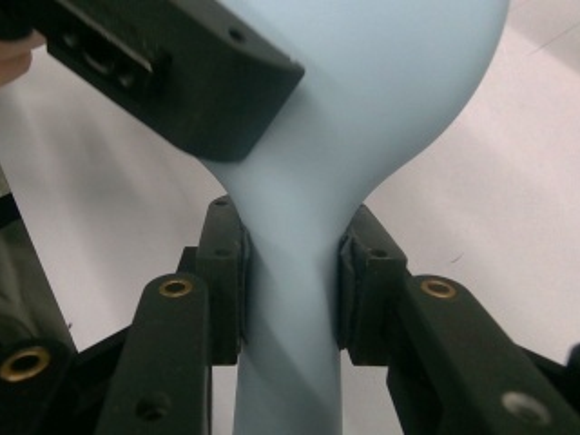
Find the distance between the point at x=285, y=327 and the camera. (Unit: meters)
Close to 0.087 meters.
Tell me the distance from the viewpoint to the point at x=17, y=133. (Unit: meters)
Depth: 0.198 meters.
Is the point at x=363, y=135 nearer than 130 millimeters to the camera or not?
Yes
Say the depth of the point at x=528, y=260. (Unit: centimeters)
Its depth is about 17.4 centimeters.
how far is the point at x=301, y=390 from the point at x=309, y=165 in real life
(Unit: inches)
About 1.9 inches.
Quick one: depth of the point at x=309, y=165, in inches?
The camera is 3.3 inches from the point at x=309, y=165.
